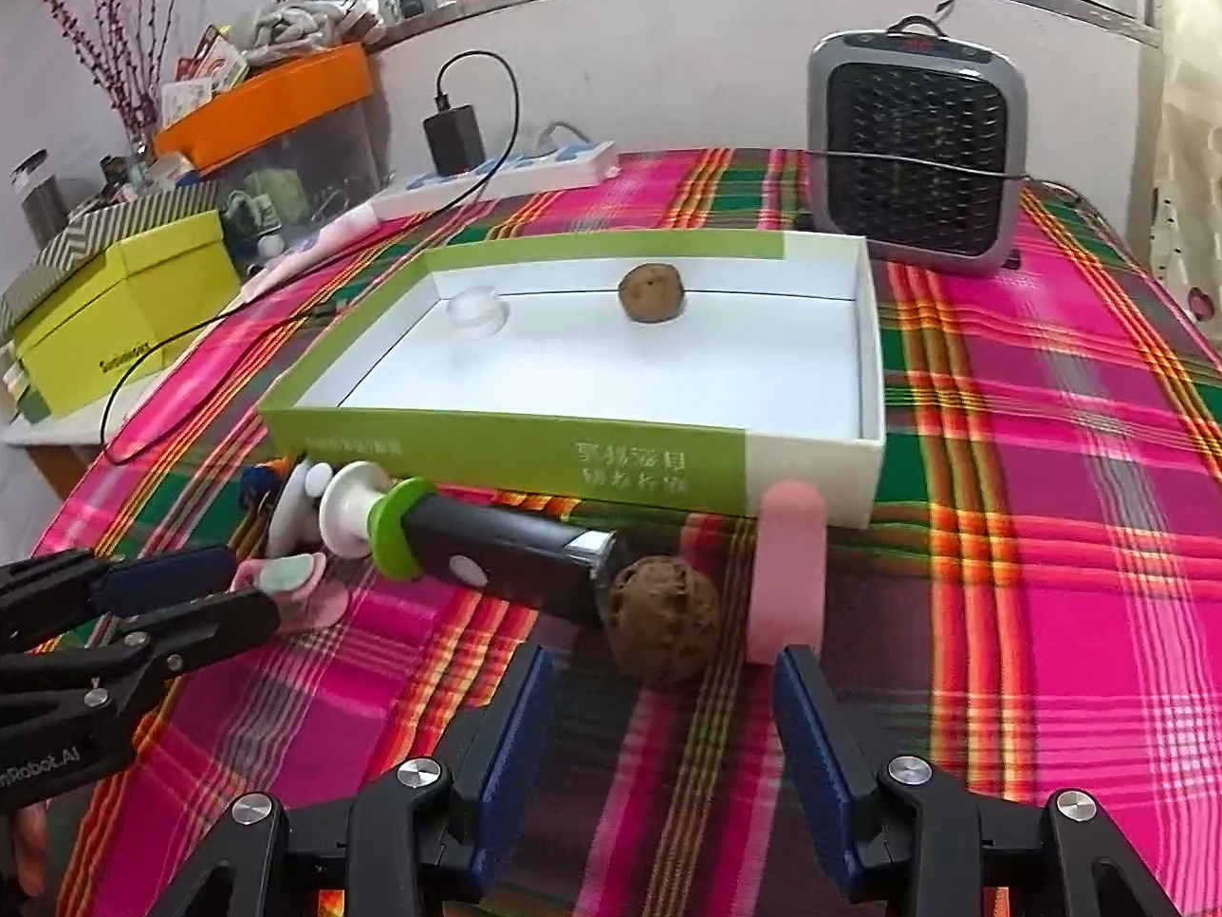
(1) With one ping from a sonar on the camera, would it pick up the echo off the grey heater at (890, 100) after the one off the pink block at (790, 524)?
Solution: yes
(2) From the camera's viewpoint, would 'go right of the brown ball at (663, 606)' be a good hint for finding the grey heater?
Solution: yes
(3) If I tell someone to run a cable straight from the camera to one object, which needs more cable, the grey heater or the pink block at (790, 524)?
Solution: the grey heater
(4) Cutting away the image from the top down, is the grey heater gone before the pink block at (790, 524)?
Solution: yes
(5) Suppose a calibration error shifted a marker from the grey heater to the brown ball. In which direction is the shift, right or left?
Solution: left
